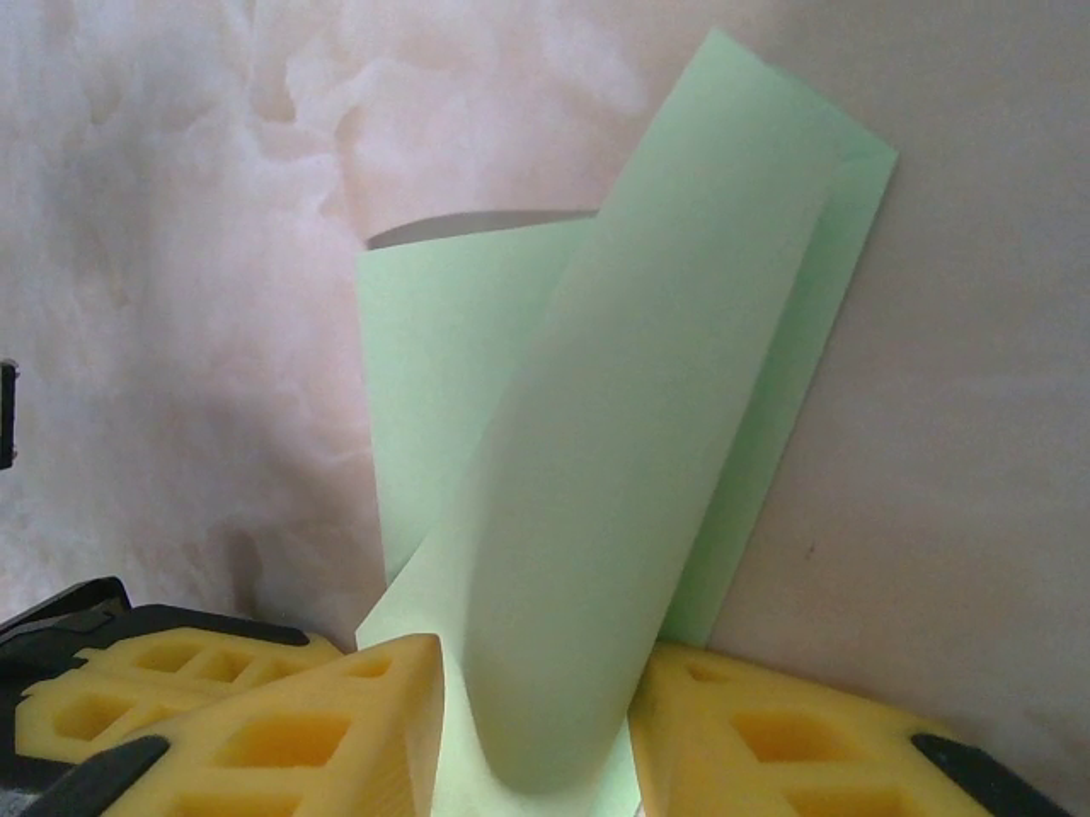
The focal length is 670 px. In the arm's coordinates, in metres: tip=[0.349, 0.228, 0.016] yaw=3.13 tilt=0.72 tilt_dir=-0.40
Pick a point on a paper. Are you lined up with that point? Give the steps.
Paper: pixel (566, 506)
Where the gripper would land if lowered vertically: (549, 668)
Gap right in the image ≈ 0.006 m
Gap up in the image ≈ 0.025 m
Image right, in the arm's axes = (cos(yaw), sin(yaw)) = (cos(3.13), sin(3.13)) = (-1.000, 0.012)
Image up, in the arm's axes = (-sin(yaw), cos(yaw)) = (-0.012, -1.000)
Move = gap right · image right + gap up · image up = 0.006 · (-1.000, 0.012) + 0.025 · (-0.012, -1.000) = (-0.006, -0.025) m
New position = tip + move = (0.349, 0.228) + (-0.006, -0.025) = (0.343, 0.203) m
Distance to move = √((-0.006)² + (-0.025)²) = 0.026 m
Lined up (within 0.02 m)? 0.026 ≥ 0.02, so no
